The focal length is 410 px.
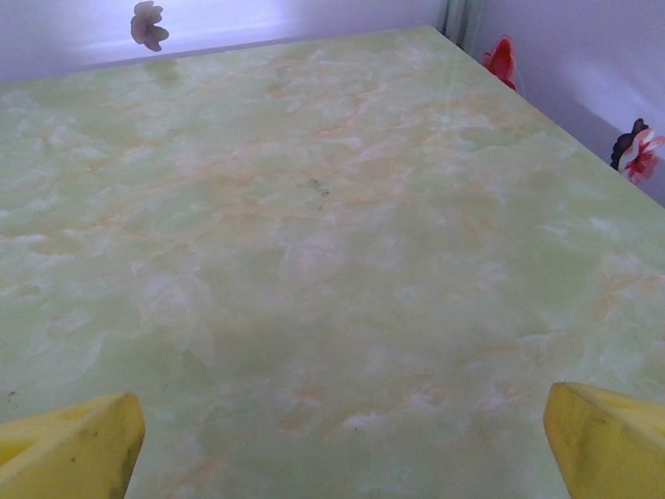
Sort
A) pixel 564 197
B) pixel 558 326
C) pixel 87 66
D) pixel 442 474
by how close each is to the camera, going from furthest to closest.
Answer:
1. pixel 87 66
2. pixel 564 197
3. pixel 558 326
4. pixel 442 474

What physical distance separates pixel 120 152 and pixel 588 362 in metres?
0.30

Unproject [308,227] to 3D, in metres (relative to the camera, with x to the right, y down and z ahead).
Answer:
(-0.015, -0.013, 0.225)

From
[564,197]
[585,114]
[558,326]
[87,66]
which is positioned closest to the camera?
[558,326]

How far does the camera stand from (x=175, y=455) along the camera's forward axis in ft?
0.48

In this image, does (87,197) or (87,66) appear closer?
(87,197)

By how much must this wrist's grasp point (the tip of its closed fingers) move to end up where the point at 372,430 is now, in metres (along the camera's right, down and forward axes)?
(0.012, 0.032, 0.059)

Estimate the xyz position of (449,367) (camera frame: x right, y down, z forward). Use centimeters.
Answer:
(4.8, 4.9, 16.9)

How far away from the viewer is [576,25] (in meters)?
0.32

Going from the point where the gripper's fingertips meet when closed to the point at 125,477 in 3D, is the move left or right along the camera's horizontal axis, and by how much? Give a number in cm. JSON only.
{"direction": "left", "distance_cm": 4.8}

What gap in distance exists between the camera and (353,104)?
316 millimetres

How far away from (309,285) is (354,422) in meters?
0.07

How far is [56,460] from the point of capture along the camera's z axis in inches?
2.68

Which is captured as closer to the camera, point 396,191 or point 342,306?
point 342,306

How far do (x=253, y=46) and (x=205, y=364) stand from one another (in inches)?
13.76

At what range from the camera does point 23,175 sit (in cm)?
25.8

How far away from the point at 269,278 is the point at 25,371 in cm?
11.0

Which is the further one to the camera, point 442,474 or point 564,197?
point 564,197

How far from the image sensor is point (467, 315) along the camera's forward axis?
186mm

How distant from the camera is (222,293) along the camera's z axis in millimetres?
195

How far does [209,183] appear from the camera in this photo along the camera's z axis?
0.25m

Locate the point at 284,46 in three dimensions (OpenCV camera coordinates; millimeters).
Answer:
(-50, -199, 392)

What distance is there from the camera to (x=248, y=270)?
0.671 ft

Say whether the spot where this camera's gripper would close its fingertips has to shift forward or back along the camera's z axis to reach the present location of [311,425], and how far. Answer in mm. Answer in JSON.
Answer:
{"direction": "forward", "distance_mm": 60}

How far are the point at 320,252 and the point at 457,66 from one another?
254 millimetres

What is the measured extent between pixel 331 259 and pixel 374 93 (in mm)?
182

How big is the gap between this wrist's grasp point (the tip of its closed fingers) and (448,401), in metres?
0.08
